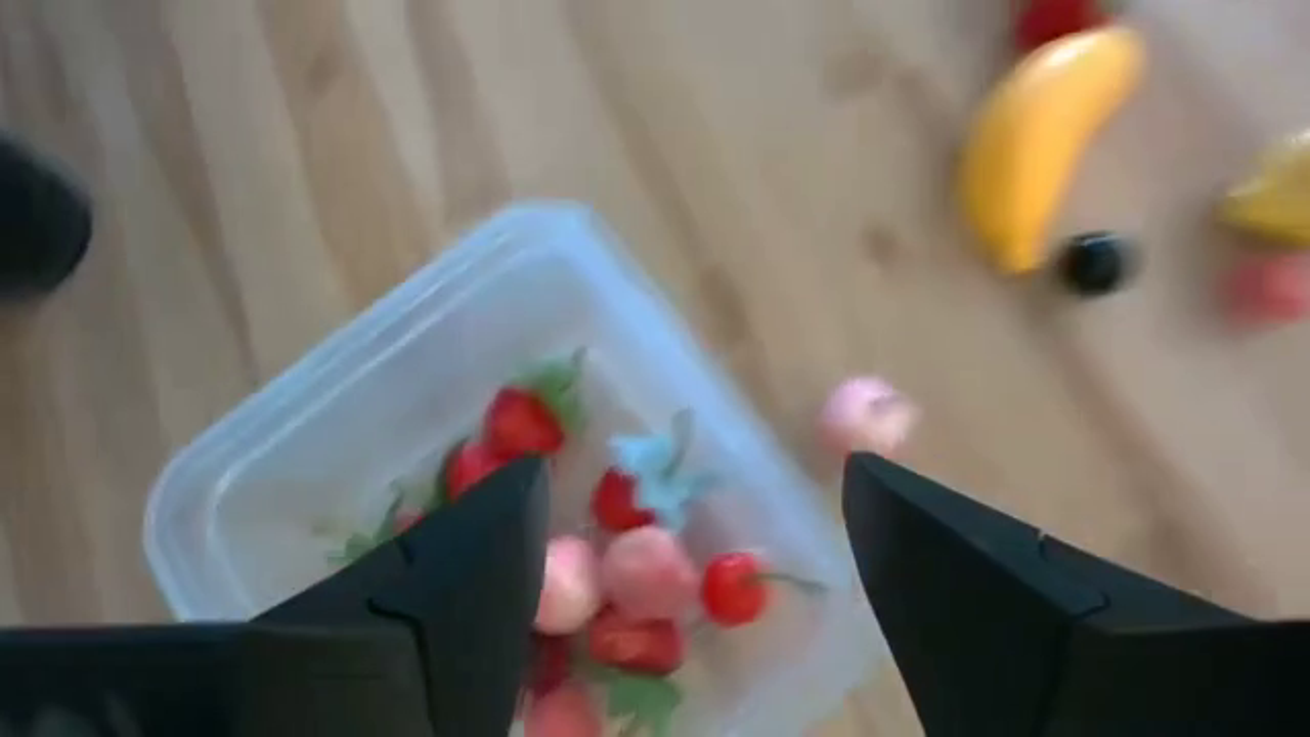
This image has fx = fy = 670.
Ignore everything else; how wide is the pink berry located at <870, 416>? Roughly is fine. Spell it out.
three centimetres
